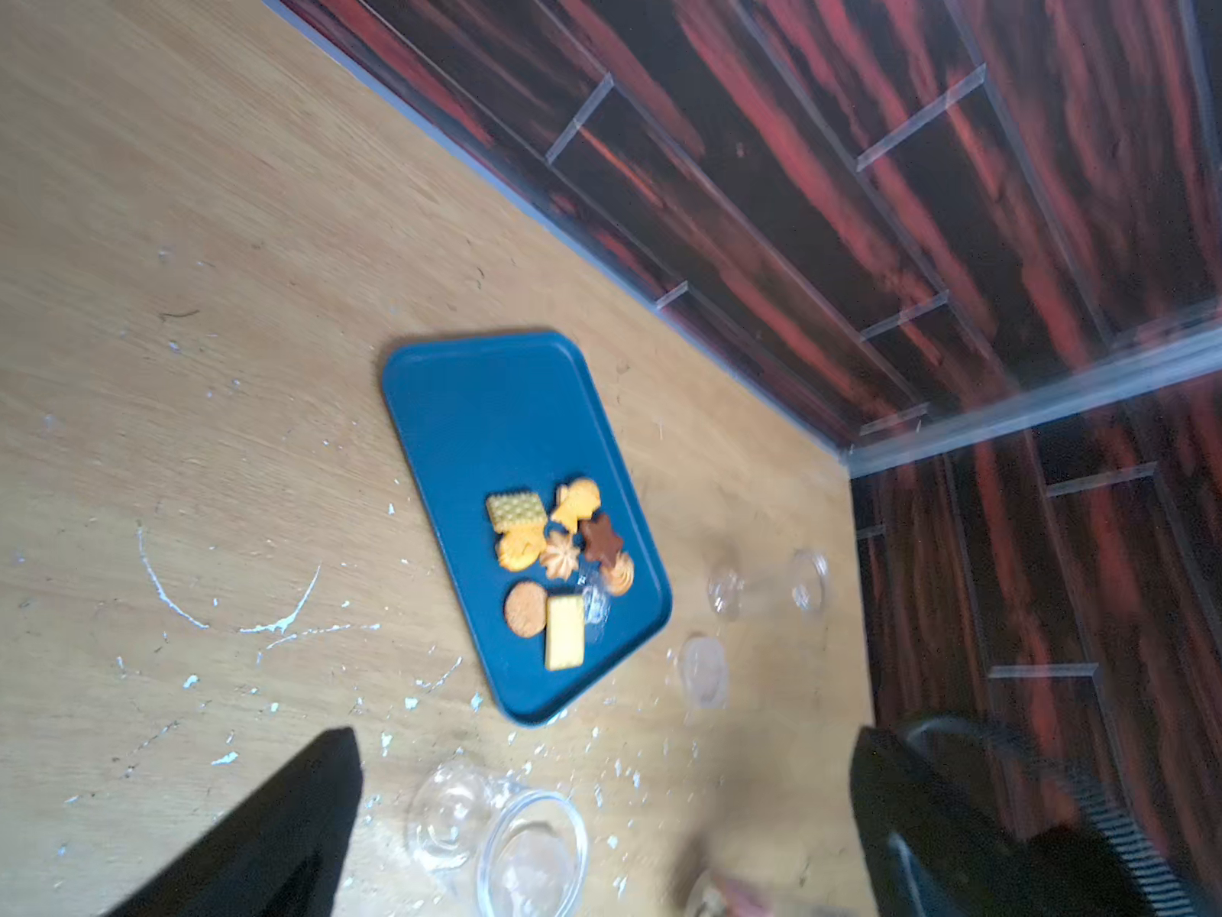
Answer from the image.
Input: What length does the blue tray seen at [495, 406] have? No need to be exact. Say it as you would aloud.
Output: three hundred eleven millimetres
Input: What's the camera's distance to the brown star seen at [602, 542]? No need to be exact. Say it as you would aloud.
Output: four hundred eighty-six millimetres
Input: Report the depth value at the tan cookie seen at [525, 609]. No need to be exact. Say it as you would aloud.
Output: four hundred twenty-six millimetres
